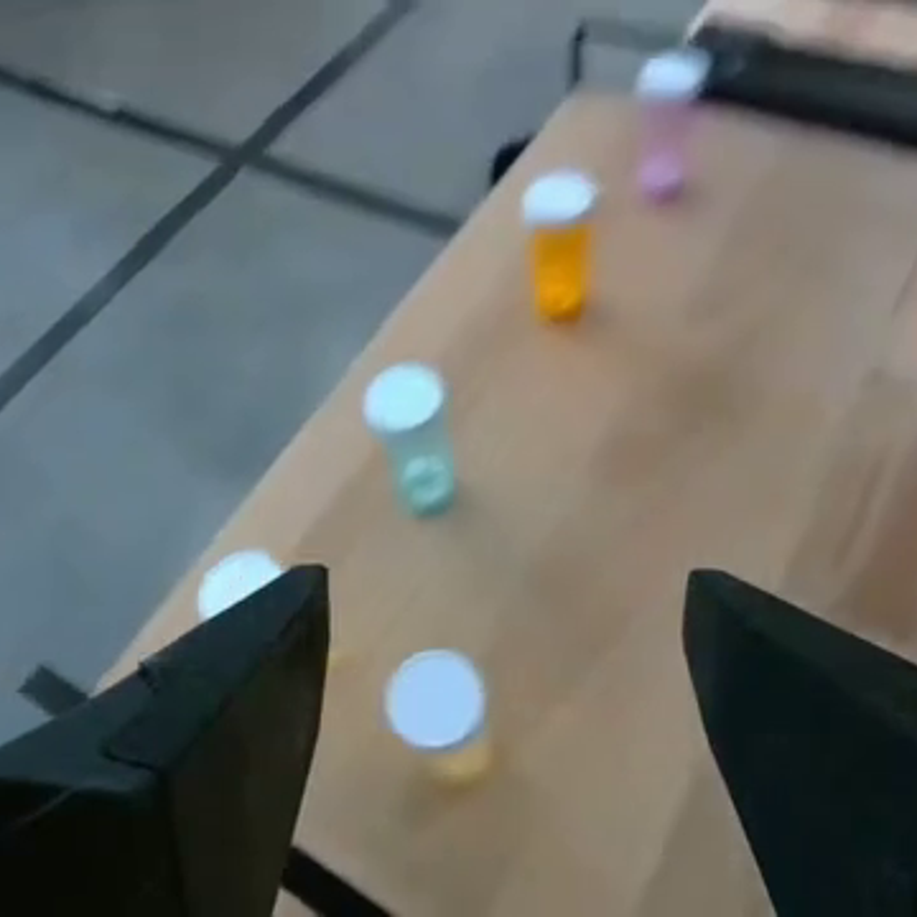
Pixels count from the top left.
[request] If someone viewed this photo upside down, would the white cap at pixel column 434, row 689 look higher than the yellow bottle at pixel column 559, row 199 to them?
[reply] Yes
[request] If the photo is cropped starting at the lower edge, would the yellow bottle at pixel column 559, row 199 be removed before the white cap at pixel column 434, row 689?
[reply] No
